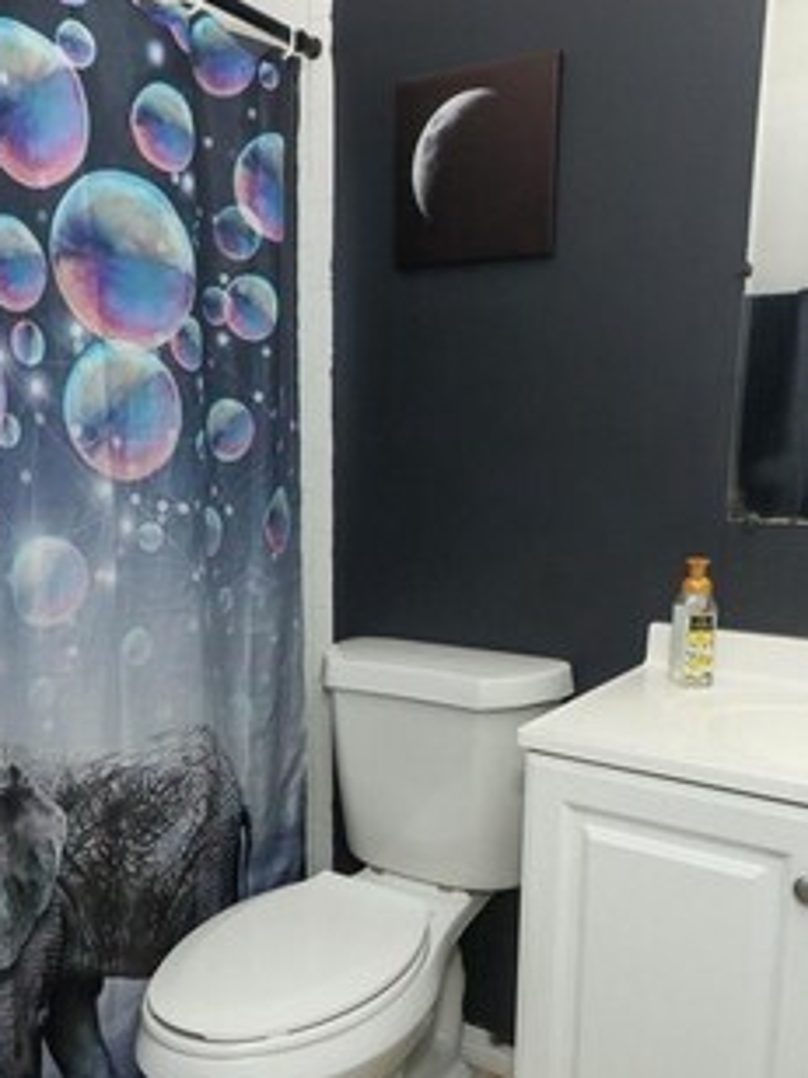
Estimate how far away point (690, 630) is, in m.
1.486
